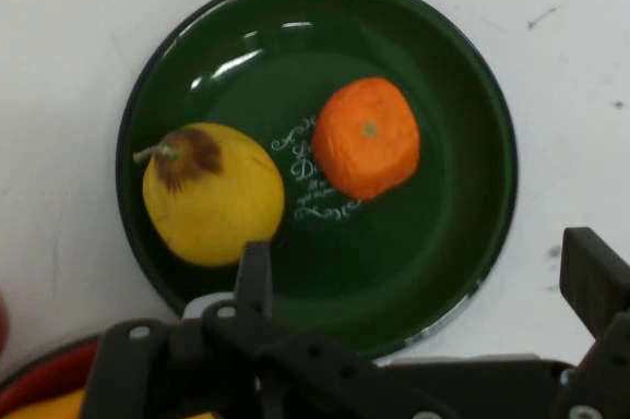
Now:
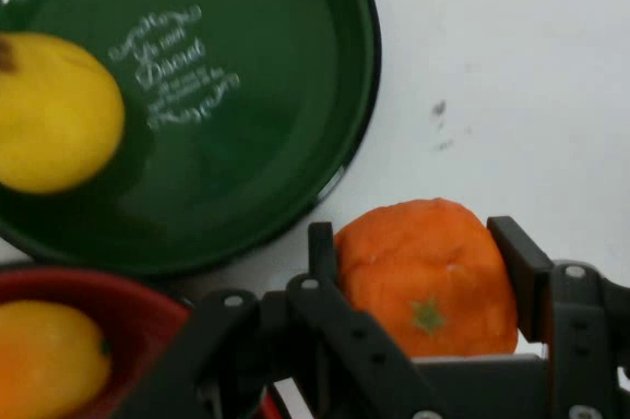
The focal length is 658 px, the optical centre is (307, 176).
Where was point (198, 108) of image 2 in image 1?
[339, 208]
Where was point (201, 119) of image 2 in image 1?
[341, 218]
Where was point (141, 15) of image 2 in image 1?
[303, 115]
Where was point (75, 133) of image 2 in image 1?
[249, 225]
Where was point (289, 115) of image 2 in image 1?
[419, 231]
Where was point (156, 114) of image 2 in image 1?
[302, 206]
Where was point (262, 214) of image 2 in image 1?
[384, 319]
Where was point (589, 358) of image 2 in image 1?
on the gripper
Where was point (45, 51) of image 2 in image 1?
[238, 152]
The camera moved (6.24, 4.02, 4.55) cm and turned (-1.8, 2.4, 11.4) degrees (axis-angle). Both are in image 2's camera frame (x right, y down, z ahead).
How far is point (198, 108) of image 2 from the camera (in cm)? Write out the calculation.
Match in image 1: (339, 208)
Lens distortion: small
Without the rotation = (339, 208) rotated by (1.8, -2.4, -11.4) degrees = (315, 183)
Parallax in x = 315 − 198 = 117 px
Pixels from centre = 315 − 307 = 8 px
Depth = (focal length × move right − pixels from centre × move ahead) / parallax = (658 × 6.24 − 8 × 4.55) / 117 = (4105.92 − 36.4) / 117 = 4069.52 / 117 = 34.8 cm
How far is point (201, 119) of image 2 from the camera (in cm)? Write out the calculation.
Match in image 1: (341, 218)
Lens distortion: small
Without the rotation = (341, 218) rotated by (1.8, -2.4, -11.4) degrees = (319, 193)
Parallax in x = 319 − 201 = 118 px
Pixels from centre = 319 − 307 = 12 px
Depth = (focal length × move right − pixels from centre × move ahead) / parallax = (658 × 6.24 − 12 × 4.55) / 118 = (4105.92 − 54.6) / 118 = 4051.32 / 118 = 34.3 cm
